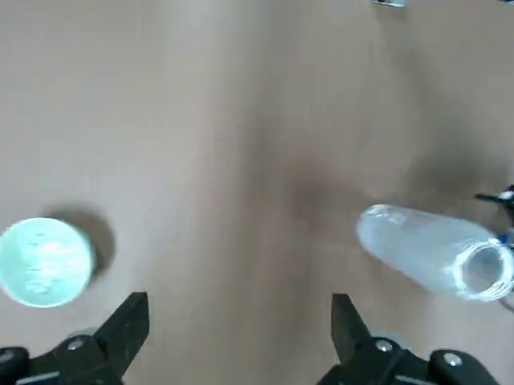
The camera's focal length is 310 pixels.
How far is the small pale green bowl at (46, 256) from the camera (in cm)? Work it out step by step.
Actual size ≈ 13.4 cm
Edge pixels: (47, 218), (47, 307)
Size in the image = 307 - 218 = 89 px
Depth = focal length * actual size / size in the image = 310 * 13.4 / 89 = 46.7 cm
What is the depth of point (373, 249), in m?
0.47
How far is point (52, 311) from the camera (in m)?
0.51
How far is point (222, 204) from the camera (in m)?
0.52
